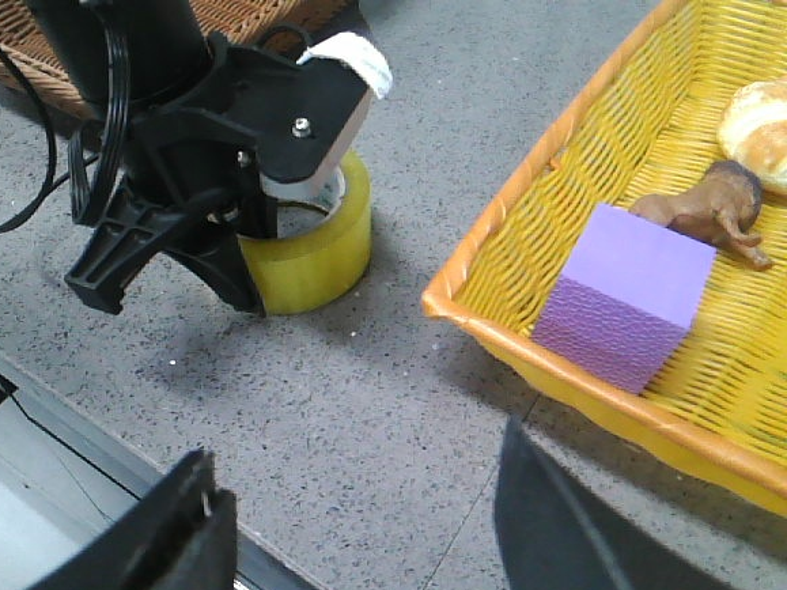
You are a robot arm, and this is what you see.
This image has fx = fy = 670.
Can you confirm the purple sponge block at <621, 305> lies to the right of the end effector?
yes

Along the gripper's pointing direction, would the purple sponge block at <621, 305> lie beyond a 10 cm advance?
yes

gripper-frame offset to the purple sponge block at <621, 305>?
11.8 cm to the right, 3.3 cm down and 18.6 cm forward

